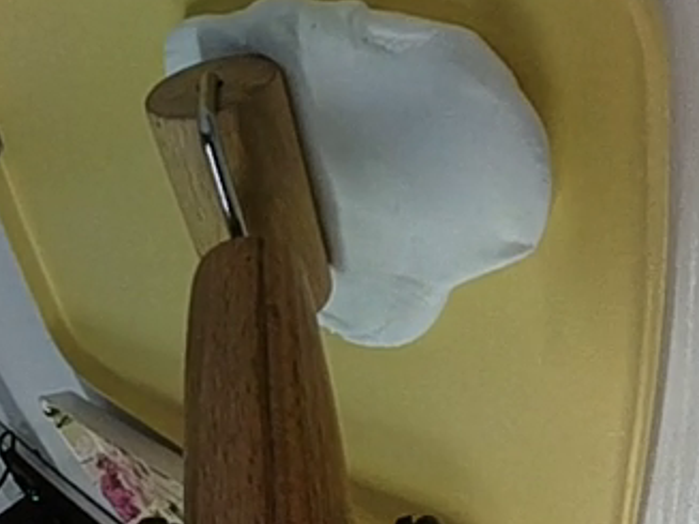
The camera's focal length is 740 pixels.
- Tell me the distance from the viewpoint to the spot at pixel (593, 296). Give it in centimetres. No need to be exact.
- 15 centimetres
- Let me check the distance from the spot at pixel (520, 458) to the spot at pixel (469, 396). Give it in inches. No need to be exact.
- 1 inch
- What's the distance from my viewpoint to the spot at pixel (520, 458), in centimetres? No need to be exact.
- 19 centimetres
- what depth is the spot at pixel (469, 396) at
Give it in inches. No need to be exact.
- 8 inches
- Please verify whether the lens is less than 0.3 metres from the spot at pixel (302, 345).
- yes
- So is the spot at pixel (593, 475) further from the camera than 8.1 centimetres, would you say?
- yes
